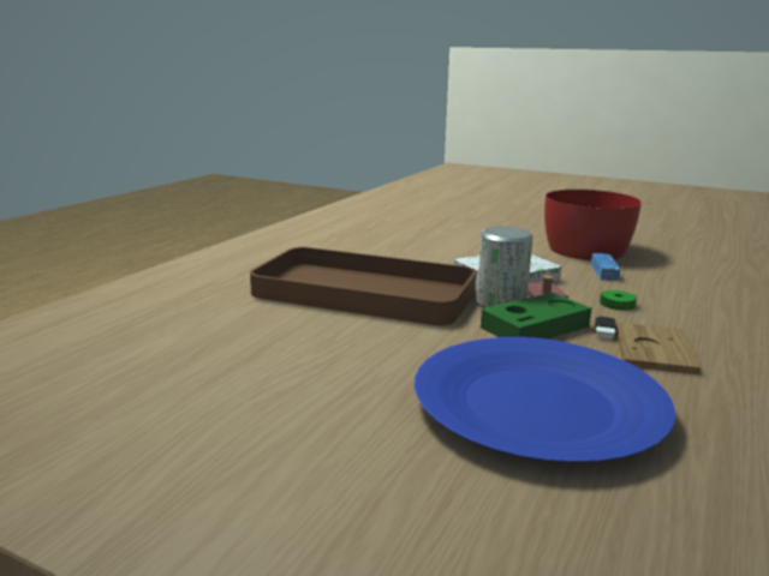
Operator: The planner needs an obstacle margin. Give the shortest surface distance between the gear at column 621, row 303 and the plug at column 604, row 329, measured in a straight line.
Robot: 6.5 cm
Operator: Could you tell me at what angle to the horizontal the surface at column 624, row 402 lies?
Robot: 17°
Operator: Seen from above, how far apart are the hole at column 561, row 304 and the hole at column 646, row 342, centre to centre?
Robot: 12.1 cm
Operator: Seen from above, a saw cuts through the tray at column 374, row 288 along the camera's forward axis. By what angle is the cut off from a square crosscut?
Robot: 20°
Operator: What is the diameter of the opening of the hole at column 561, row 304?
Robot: 3.7 cm
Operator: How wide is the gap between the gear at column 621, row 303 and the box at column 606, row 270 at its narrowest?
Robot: 8.7 cm
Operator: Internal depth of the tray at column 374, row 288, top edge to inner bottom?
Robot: 3.0 cm
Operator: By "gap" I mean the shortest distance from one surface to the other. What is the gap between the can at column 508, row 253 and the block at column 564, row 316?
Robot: 1.7 cm
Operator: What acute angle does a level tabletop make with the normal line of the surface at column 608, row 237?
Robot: 10°
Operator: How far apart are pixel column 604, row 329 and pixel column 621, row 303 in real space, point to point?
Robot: 11.3 cm
